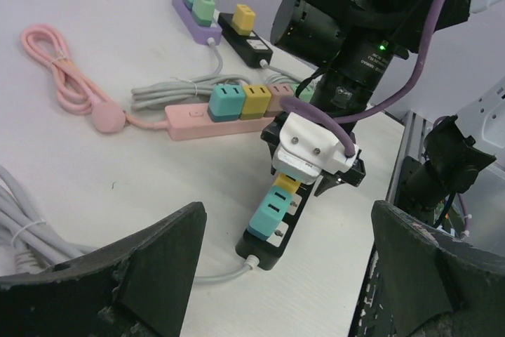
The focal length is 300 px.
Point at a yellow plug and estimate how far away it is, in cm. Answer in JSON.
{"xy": [243, 19], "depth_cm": 58.3}
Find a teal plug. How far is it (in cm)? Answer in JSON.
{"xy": [268, 217], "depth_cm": 29.8}
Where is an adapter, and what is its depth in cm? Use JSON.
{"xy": [249, 45], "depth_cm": 58.6}
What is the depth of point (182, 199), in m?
0.357
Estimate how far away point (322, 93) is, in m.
0.314
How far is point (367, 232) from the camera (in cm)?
43.7
